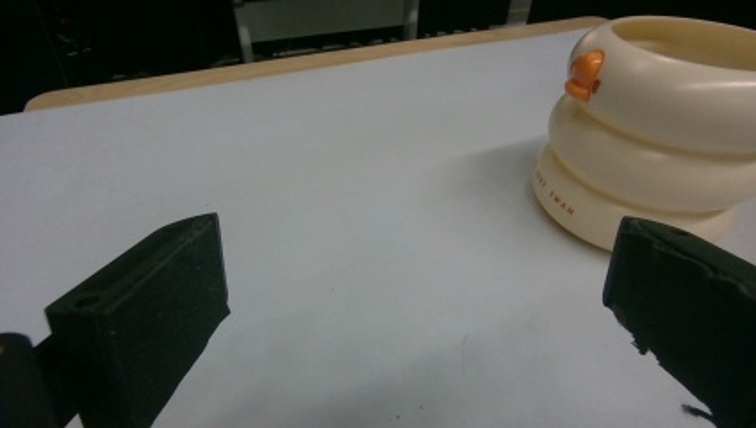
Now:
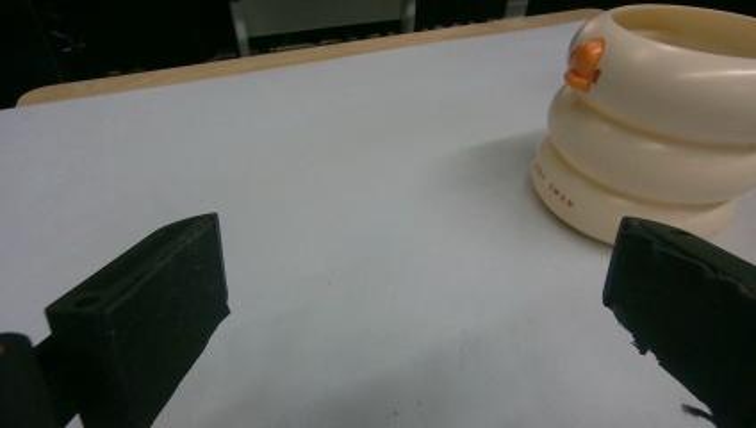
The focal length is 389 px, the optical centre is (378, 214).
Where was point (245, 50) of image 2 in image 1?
[248, 56]
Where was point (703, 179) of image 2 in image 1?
[701, 188]
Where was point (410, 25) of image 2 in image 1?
[413, 32]
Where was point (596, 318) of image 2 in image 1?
[595, 323]
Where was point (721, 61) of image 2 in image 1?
[718, 73]
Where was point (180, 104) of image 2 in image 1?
[186, 109]
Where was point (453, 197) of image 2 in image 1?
[455, 203]
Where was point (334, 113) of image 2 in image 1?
[337, 119]
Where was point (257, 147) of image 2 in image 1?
[261, 152]
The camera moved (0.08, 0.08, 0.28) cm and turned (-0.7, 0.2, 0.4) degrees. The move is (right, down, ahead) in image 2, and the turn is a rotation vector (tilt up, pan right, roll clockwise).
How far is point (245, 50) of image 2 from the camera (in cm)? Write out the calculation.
Match in image 1: (248, 56)
Lens distortion: small
With the camera's turn undone = (248, 56) rotated by (0.7, -0.2, -0.4) degrees = (245, 51)
Shift in y = 51 - 50 = 1 px, too small to triangulate
Estimated depth ~ 156.7 cm
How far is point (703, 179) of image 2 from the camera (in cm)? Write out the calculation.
Match in image 1: (701, 188)
Lens distortion: small
With the camera's turn undone = (701, 188) rotated by (0.7, -0.2, -0.4) degrees = (699, 181)
Shift in x = 699 - 703 = -4 px, too small to triangulate
Estimated depth ~ 16.8 cm
